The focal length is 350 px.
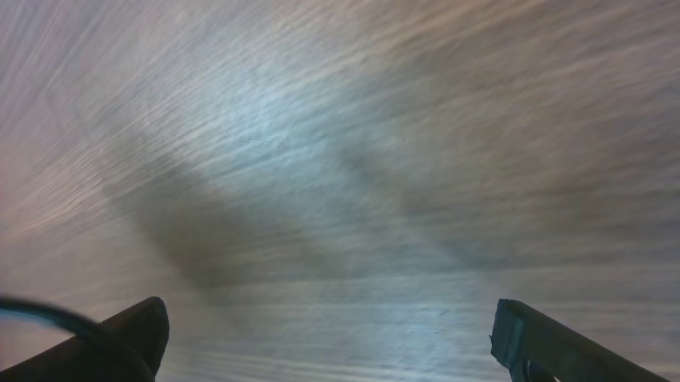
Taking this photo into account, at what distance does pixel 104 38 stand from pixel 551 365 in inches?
10.94

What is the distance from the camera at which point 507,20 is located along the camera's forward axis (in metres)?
0.107

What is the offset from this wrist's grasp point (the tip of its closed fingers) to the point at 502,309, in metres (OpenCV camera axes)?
(0.046, -0.002, 0.001)

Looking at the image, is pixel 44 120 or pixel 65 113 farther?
pixel 44 120

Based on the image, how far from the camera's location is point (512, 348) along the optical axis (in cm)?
8.9

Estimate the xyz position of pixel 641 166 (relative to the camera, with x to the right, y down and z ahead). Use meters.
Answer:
(0.088, -0.007, 0.098)

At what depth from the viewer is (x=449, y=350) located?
14.2cm

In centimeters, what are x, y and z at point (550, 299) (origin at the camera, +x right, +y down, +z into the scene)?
(7.4, 3.8, 11.8)

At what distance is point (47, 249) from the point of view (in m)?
0.351

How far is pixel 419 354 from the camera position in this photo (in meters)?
0.150

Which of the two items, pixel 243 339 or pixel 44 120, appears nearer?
pixel 243 339

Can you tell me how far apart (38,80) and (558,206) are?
1.204 feet

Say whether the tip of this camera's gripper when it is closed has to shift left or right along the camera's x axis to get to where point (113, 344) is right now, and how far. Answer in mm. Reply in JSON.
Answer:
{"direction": "left", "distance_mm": 47}

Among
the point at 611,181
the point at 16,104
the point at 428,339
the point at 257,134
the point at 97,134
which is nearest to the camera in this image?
the point at 611,181

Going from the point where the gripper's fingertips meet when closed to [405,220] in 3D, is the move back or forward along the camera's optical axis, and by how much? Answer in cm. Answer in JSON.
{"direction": "forward", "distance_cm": 4.5}

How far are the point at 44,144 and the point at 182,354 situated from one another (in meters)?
0.220

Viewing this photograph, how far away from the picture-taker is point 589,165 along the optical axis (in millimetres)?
104

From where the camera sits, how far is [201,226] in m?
0.209

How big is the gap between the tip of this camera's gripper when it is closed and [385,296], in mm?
63

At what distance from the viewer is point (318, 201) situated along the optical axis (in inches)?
6.28

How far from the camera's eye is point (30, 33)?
26.7 cm

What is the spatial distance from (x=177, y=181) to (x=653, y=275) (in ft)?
0.732

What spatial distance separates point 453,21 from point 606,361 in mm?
103

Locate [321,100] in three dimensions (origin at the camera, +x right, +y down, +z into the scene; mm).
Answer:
(-6, -38, 147)

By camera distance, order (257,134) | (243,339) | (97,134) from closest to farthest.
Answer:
(257,134) < (243,339) < (97,134)

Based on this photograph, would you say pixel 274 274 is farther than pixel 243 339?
No

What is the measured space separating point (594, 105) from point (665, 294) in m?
0.060
